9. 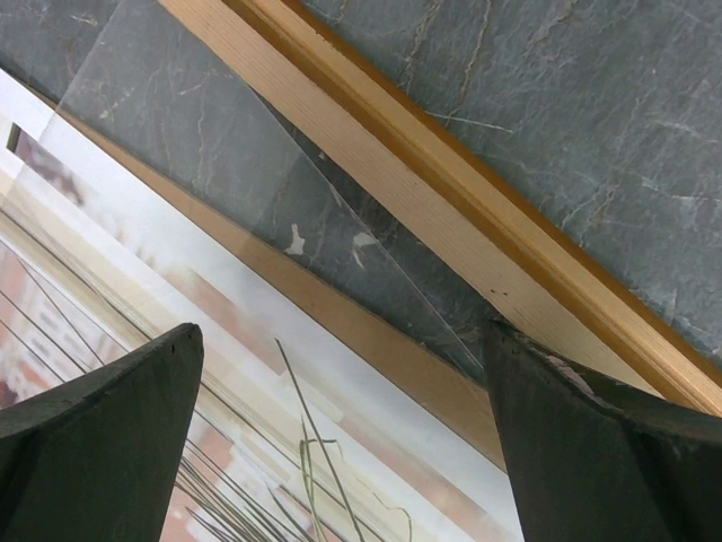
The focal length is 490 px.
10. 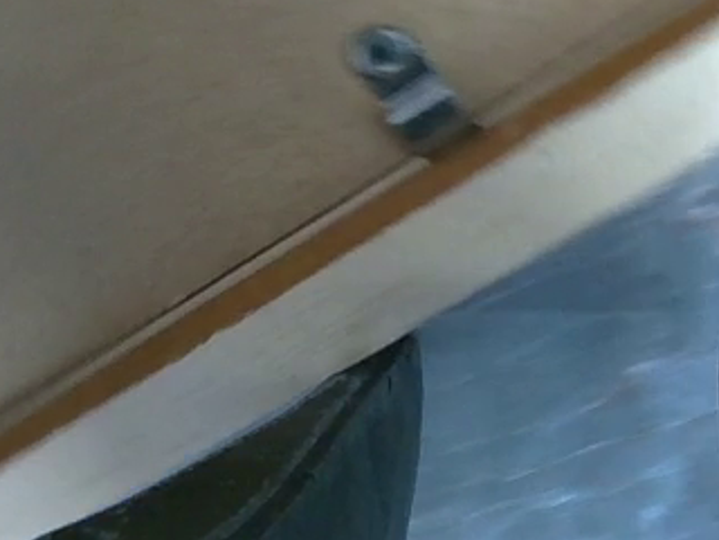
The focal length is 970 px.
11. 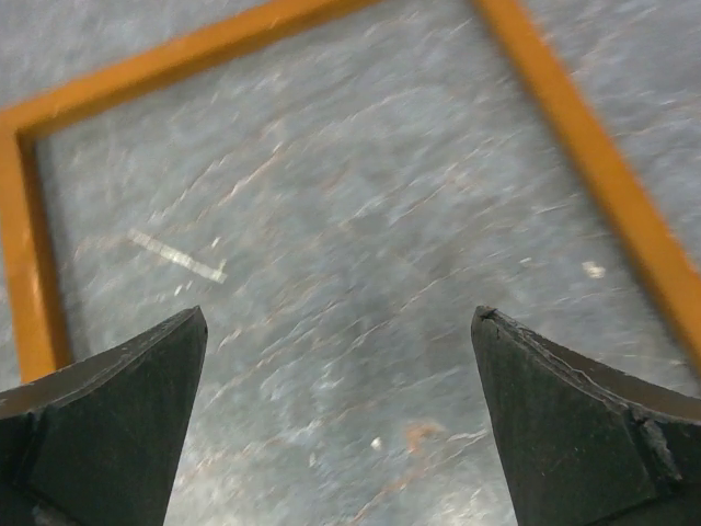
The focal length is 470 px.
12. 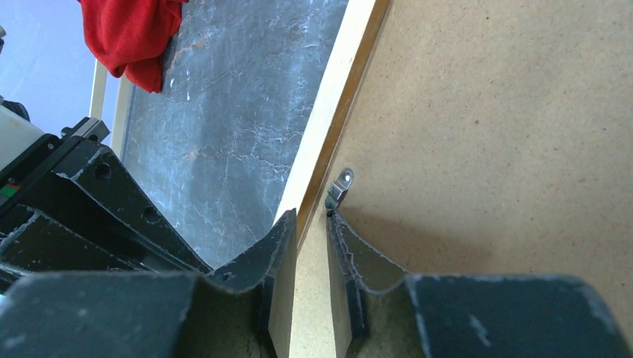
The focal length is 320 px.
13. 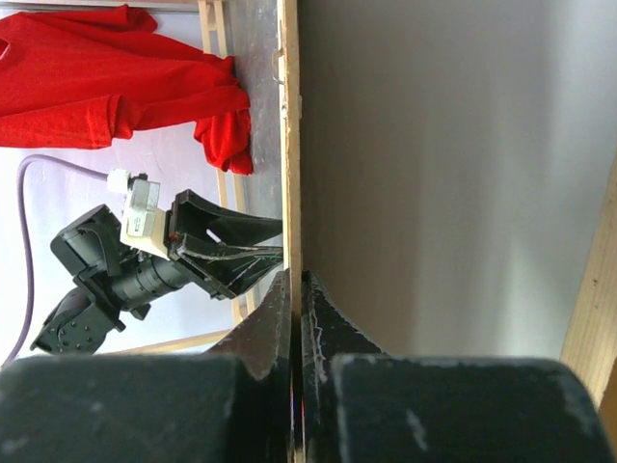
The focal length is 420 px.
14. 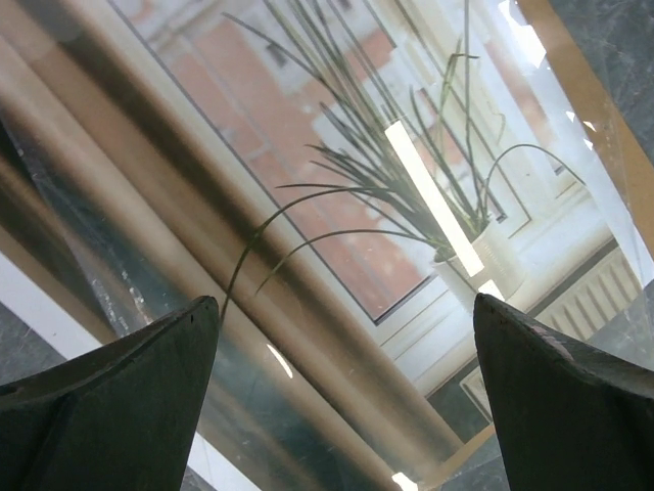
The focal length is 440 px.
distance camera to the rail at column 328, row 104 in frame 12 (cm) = 14.5
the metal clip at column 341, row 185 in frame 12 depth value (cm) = 14.9
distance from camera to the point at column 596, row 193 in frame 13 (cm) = 13.3
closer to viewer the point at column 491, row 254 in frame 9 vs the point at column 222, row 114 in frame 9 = point at column 491, row 254 in frame 9
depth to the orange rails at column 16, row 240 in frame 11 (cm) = 27.1
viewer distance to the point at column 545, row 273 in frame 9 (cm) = 13.8
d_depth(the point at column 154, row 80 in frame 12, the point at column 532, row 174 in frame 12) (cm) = 24.8
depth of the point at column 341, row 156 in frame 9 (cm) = 15.1
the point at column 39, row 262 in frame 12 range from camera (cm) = 12.4
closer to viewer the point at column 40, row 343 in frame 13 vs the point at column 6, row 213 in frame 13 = point at column 40, row 343 in frame 13
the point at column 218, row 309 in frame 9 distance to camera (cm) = 18.1
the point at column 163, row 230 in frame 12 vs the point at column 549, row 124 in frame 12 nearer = point at column 549, row 124 in frame 12
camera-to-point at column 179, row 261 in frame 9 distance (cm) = 18.2
